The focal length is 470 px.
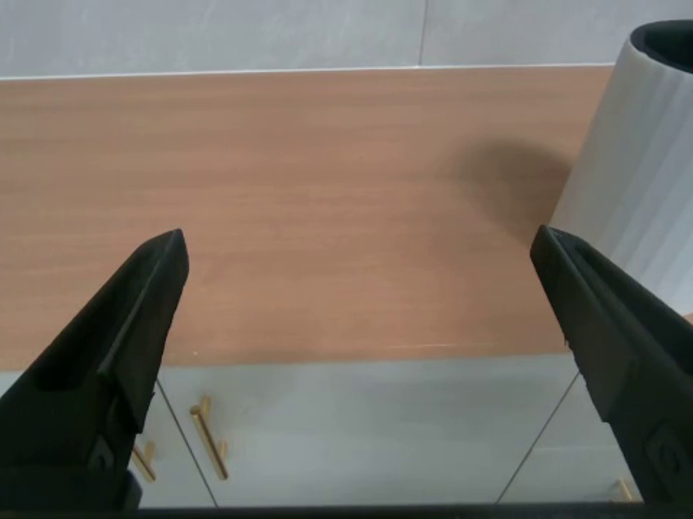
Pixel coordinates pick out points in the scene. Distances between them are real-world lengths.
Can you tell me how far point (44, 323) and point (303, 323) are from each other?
0.227 metres

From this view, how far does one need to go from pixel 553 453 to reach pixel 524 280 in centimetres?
29.7

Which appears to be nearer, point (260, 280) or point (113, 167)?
point (260, 280)

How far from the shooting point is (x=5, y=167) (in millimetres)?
576

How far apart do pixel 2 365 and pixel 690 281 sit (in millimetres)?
562

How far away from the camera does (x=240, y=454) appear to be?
523 millimetres

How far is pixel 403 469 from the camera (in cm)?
59.9

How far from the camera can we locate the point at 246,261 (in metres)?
0.458

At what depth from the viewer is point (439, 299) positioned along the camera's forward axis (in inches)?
16.86

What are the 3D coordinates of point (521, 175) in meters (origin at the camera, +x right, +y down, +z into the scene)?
(0.214, -0.103, 0.582)

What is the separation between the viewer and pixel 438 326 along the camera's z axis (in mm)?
404

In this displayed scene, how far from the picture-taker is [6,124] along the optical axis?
2.162 ft

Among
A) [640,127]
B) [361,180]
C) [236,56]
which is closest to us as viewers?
[640,127]

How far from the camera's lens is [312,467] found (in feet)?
1.864

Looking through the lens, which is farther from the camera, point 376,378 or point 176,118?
point 176,118

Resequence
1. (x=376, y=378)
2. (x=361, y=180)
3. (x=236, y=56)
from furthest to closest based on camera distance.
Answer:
(x=236, y=56), (x=361, y=180), (x=376, y=378)

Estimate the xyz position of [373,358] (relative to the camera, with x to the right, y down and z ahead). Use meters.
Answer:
(0.021, 0.080, 0.380)

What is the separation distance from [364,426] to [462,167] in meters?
0.330

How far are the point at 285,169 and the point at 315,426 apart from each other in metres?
0.303

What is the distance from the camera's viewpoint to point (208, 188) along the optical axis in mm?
548

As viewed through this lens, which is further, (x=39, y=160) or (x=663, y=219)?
(x=39, y=160)

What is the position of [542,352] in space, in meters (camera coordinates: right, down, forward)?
(0.161, 0.077, 0.389)

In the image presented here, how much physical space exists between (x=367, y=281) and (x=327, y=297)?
0.042 m
